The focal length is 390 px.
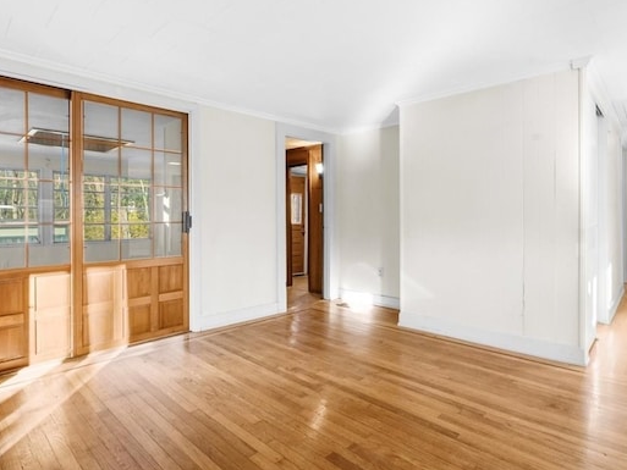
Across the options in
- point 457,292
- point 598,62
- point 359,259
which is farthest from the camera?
point 359,259

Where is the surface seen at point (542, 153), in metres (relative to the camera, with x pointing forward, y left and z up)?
(3.51, -2.04, 0.74)

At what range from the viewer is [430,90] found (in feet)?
13.2

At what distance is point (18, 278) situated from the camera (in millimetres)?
3192

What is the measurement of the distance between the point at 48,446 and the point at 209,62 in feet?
9.45

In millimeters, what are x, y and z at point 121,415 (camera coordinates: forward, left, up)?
(2536, 1233, -1157)

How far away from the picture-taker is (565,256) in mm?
3457

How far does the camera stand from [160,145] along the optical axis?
406 centimetres

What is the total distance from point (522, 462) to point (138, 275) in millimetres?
3453

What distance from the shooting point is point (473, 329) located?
3.99m

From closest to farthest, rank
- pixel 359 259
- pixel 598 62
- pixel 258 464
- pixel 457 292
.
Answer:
pixel 258 464 → pixel 598 62 → pixel 457 292 → pixel 359 259

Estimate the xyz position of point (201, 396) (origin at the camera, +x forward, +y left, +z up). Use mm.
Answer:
(2799, 796, -1136)

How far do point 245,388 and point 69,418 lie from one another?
113 centimetres

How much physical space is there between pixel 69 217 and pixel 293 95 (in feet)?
8.14

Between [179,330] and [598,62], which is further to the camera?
[179,330]

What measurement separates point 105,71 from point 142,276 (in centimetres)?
196

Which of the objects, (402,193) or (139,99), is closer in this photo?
(139,99)

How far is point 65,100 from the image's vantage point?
3.42 m

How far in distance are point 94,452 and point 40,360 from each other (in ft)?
5.39

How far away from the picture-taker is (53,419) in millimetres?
2475

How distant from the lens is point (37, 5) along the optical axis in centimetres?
229

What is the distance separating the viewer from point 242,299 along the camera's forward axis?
471 centimetres

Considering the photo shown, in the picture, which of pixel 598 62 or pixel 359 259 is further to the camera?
pixel 359 259
